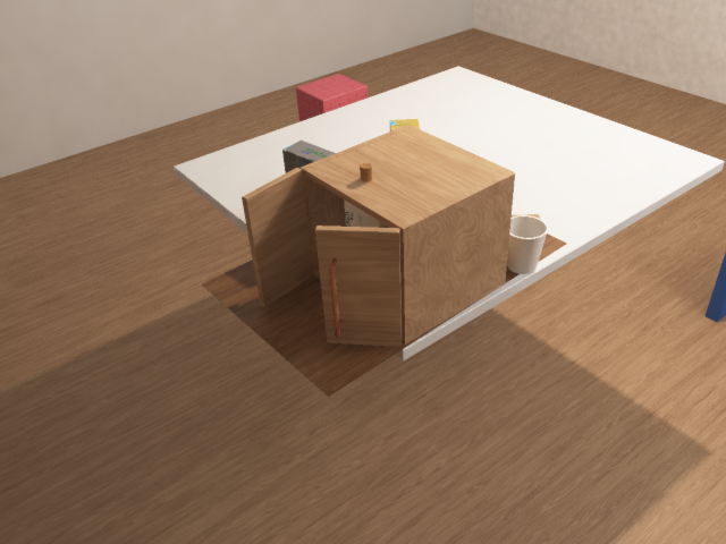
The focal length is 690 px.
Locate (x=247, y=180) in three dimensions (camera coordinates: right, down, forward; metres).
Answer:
(-0.308, -0.244, 1.841)

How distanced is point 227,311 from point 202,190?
1.10m

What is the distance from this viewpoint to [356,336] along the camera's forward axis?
4.213 feet

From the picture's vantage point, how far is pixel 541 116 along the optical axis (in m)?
2.08

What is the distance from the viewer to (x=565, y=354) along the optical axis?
2.55 meters

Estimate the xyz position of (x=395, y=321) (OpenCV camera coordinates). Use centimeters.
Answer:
(5.9, 9.0, 125.0)

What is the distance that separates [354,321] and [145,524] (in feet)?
3.97

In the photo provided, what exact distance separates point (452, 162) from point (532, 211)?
410 mm

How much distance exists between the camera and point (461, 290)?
133.4 centimetres

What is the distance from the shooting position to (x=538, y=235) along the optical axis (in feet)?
4.76

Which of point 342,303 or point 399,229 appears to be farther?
point 342,303

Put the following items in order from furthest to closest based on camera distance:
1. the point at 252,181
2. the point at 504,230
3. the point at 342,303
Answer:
the point at 252,181 → the point at 504,230 → the point at 342,303

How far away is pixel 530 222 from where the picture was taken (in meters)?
1.45

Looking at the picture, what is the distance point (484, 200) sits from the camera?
4.102 feet

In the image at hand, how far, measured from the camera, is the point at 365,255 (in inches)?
46.10

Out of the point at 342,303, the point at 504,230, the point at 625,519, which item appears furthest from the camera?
the point at 625,519

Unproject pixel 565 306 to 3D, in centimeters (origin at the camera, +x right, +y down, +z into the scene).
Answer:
(81.3, 13.9, 276.5)

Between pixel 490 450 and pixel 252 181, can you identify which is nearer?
pixel 252 181

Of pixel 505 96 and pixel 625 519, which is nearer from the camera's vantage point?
pixel 625 519

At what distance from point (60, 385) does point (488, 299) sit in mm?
1824

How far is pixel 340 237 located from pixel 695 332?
1967 millimetres

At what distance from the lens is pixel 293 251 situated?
139.9 cm

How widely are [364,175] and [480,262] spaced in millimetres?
283
